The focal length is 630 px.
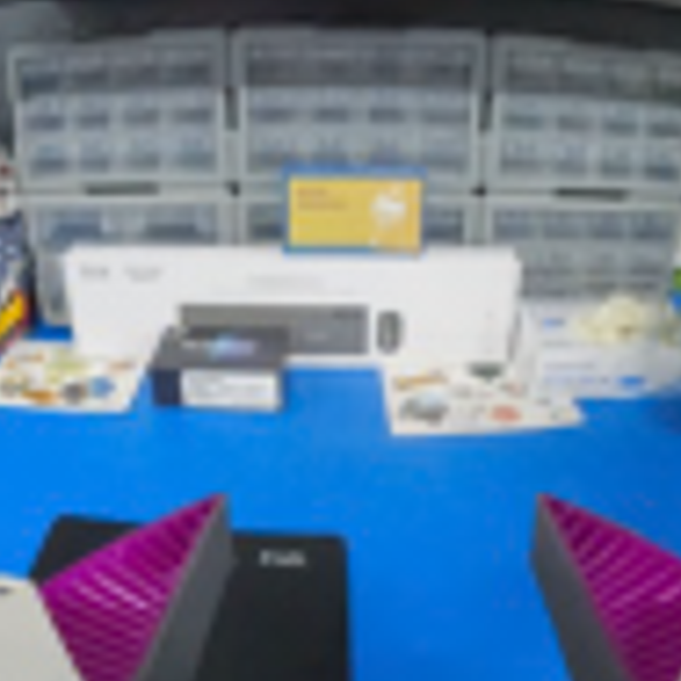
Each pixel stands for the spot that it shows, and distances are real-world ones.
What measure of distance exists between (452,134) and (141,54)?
1.237ft

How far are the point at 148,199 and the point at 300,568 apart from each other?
1.579 feet

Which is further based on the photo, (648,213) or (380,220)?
(648,213)

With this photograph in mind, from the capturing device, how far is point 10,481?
1.845ft

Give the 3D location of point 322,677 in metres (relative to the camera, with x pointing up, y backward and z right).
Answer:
(-0.236, -0.397, -0.015)

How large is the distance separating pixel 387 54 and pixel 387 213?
0.591 ft

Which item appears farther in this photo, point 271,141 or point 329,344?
point 329,344

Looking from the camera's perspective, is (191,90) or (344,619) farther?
(191,90)

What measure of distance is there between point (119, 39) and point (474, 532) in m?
0.643

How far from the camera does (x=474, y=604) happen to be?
0.456m

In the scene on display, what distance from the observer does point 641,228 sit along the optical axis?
750 millimetres

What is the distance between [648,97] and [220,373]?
1.954 feet

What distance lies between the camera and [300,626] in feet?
1.438

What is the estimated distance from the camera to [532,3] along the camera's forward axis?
750mm

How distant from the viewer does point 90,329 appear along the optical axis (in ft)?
2.470

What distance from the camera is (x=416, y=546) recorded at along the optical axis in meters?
0.513

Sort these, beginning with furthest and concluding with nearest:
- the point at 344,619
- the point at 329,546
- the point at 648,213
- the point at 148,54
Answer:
the point at 648,213 → the point at 148,54 → the point at 329,546 → the point at 344,619

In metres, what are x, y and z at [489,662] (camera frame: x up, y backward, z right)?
(-0.235, -0.405, 0.102)

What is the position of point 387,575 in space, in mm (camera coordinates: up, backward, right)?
(-191, -487, 36)

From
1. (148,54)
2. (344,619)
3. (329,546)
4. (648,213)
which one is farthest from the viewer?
(648,213)

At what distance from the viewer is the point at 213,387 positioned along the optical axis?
0.676 meters

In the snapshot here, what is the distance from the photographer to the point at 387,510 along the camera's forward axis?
0.554m

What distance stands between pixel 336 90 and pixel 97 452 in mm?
472
